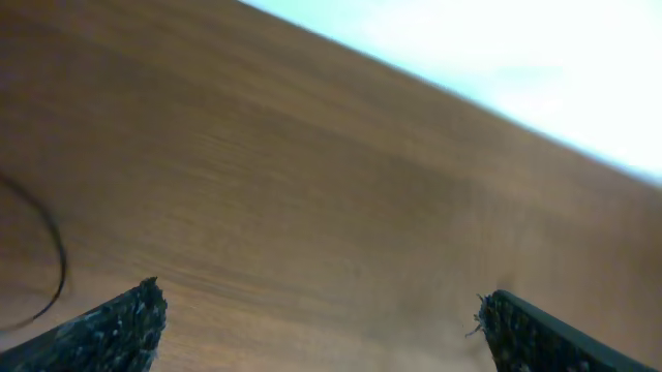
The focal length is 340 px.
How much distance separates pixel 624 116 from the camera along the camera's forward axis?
0.542m

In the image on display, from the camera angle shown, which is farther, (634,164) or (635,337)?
(634,164)

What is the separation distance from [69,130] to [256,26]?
11.55 inches

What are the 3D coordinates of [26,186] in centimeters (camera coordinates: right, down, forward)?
(-35.9, 0.0, 39.0)

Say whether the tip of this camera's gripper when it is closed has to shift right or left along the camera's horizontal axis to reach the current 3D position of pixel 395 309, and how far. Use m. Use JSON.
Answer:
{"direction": "right", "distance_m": 0.094}

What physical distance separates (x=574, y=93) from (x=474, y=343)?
420mm

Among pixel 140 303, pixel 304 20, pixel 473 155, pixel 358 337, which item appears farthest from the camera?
pixel 473 155

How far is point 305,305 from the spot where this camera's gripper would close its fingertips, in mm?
380

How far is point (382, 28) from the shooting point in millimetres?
497

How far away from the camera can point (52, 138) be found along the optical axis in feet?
1.339

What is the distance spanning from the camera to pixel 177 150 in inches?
17.58

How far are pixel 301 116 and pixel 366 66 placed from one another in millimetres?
149

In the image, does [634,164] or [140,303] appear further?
[634,164]

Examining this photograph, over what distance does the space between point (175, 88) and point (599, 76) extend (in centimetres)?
60.5

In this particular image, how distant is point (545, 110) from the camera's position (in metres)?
0.576

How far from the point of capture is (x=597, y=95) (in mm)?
515

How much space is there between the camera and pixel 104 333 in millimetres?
69

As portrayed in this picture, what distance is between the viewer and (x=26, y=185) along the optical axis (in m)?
0.391

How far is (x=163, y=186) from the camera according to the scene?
433 millimetres

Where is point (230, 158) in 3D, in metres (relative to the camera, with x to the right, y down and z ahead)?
(-0.140, -0.039, 0.464)

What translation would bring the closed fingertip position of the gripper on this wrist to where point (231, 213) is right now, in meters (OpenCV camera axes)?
(-0.133, 0.002, 0.354)

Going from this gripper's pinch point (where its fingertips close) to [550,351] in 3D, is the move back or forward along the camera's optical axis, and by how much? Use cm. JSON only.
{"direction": "back", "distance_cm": 2.4}

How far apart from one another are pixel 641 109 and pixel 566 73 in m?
0.148

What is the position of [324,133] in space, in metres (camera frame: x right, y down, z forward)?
(-0.011, -0.080, 0.510)

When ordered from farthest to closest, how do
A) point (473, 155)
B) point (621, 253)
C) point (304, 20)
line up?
point (621, 253) > point (473, 155) > point (304, 20)

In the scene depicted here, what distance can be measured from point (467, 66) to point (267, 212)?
1.254ft
